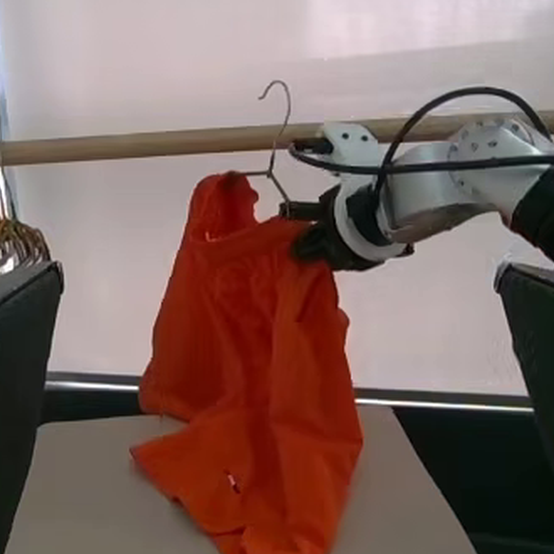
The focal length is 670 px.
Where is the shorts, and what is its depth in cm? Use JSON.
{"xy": [252, 366], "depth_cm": 66.3}
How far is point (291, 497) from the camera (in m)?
0.531
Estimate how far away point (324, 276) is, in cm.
59.2
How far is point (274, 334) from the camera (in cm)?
60.3
